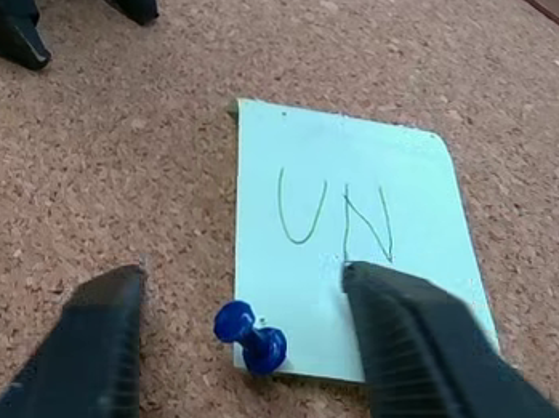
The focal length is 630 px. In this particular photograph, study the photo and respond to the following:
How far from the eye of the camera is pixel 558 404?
11.9 cm

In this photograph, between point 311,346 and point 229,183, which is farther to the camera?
point 229,183

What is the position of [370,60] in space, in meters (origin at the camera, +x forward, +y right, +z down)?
(0.182, 0.025, -0.041)

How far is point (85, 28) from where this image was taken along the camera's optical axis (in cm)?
15.7

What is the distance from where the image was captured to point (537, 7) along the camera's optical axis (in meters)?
0.23

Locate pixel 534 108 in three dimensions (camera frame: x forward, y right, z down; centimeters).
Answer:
(18.8, 7.0, -2.8)

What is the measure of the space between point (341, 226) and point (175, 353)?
37mm

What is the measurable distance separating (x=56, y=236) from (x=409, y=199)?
0.07m

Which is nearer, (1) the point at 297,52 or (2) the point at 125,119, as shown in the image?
(2) the point at 125,119

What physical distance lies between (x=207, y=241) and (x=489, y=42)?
0.429 feet

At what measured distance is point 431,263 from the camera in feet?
0.39

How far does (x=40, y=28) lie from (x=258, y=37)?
58 millimetres

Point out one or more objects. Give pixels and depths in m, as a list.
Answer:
- blue-headed pushpin [252, 340]: 0.087 m
- green note [359, 239]: 0.116 m

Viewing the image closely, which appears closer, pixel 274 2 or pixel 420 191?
pixel 420 191

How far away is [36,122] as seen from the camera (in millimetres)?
129

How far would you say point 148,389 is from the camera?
0.10 meters

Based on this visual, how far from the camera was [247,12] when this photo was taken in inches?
7.19

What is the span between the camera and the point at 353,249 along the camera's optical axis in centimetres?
11.4
